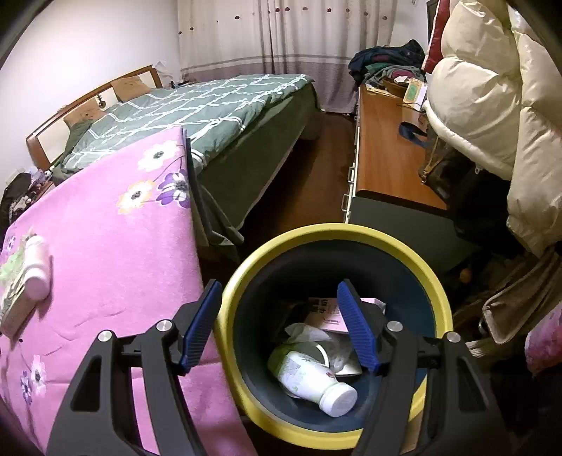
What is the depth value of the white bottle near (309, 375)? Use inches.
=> about 8.3 inches
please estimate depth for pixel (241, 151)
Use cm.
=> about 81.3 centimetres
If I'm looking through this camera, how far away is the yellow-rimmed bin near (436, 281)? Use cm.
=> about 18.4 centimetres
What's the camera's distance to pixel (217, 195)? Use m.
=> about 0.729 metres
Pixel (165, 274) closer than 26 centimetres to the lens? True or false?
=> true
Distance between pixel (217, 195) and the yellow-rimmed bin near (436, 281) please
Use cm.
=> about 69.0 centimetres
